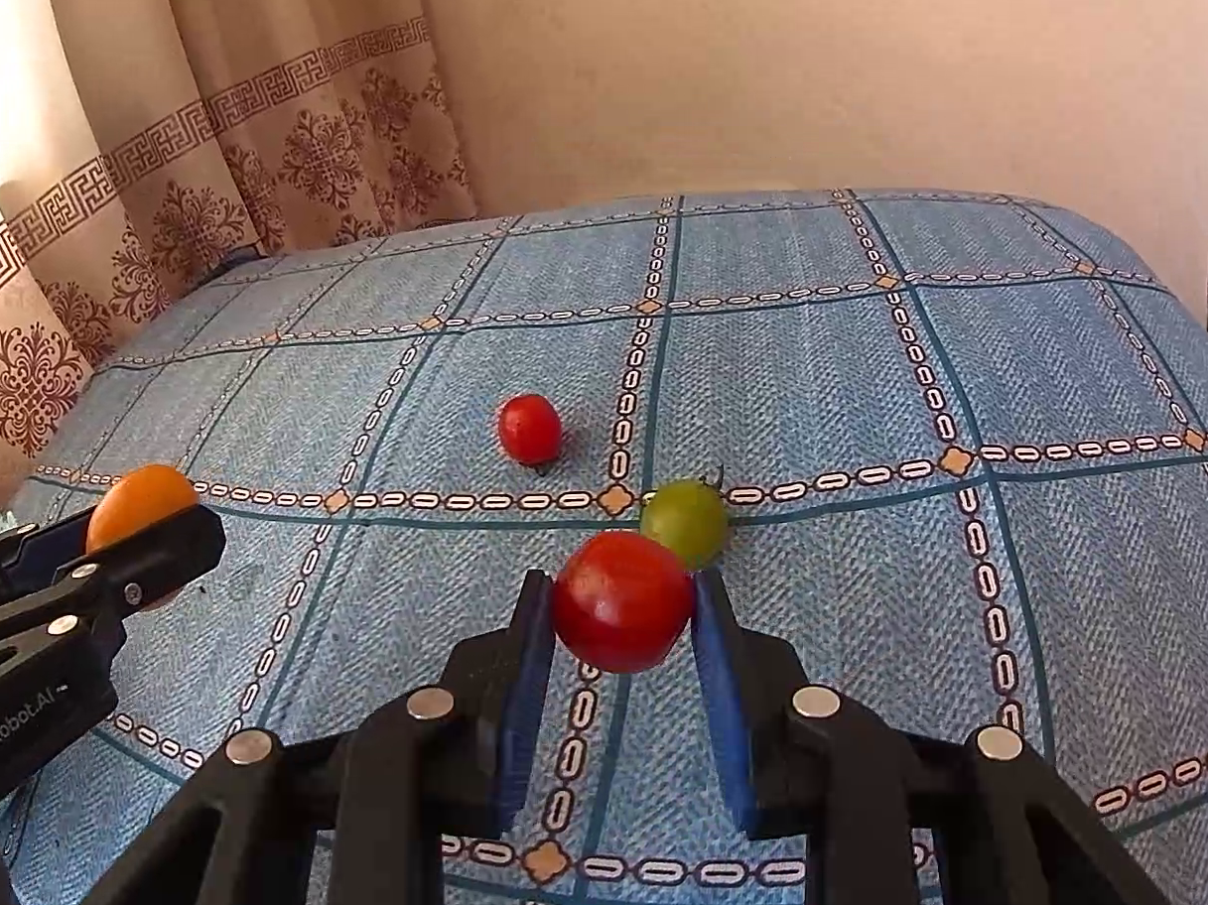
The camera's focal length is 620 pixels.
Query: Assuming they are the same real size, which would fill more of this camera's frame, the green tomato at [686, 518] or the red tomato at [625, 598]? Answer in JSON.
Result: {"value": "the red tomato"}
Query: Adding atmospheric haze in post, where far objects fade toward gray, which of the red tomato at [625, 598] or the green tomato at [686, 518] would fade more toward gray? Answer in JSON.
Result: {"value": "the green tomato"}
